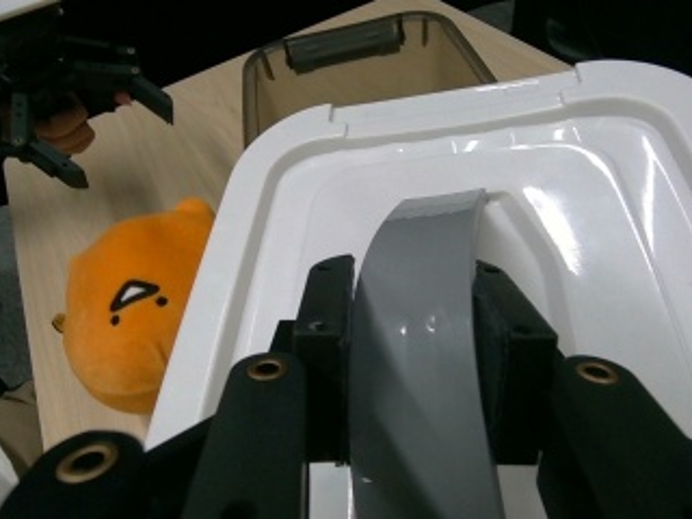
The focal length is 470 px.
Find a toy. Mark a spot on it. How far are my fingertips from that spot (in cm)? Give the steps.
Where the fingertips would meet: at (393, 295), depth ≈ 11.2 cm
Toy: at (135, 269), depth ≈ 27.3 cm
Forward = object depth - fingertip depth = 27.3 - 11.2 = 16.1 cm
Right of the fingertips ≈ -13.8 cm
Down from the fingertips ≈ -0.3 cm
Distance = √(forward² + right² + down²) = √(16.1² + (-13.8)² + (-0.3)²) = 21.2 cm
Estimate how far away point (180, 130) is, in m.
0.545
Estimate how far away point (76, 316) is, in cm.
28.1
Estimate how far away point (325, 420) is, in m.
0.076
